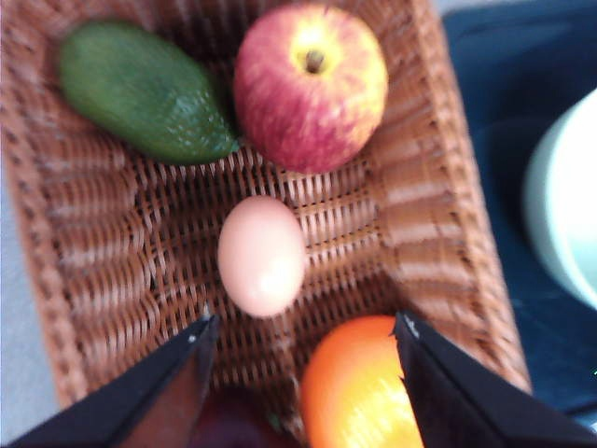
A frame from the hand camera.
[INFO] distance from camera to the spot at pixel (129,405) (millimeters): 79
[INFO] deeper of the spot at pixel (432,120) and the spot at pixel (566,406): spot at pixel (566,406)
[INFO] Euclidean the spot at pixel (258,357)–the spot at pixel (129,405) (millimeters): 157
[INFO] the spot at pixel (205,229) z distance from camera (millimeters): 229
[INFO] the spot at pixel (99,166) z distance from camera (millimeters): 207
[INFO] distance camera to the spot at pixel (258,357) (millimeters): 231
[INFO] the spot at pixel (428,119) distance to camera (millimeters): 201
